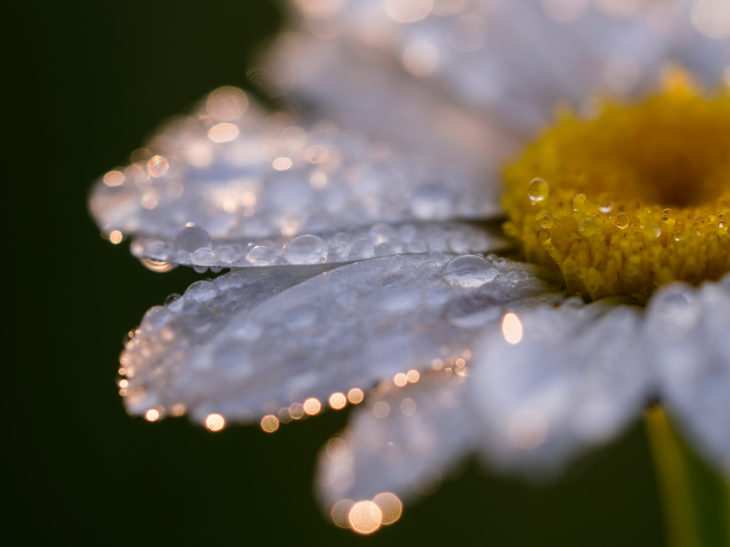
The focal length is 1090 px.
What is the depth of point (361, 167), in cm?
5.0
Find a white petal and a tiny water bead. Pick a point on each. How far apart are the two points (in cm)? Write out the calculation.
White petal: at (320, 333), depth: about 3.7 cm
Tiny water bead: at (469, 271), depth: about 4.0 cm
Gap in the image plane: about 0.6 cm
Depth gap = 4.0 - 3.7 = 0.3 cm
Total distance = sqrt(gap in the image plane^2 + depth gap^2) = sqrt(0.6^2 + 0.3^2) = 0.7 cm
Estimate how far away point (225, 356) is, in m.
0.037
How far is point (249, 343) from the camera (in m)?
0.037
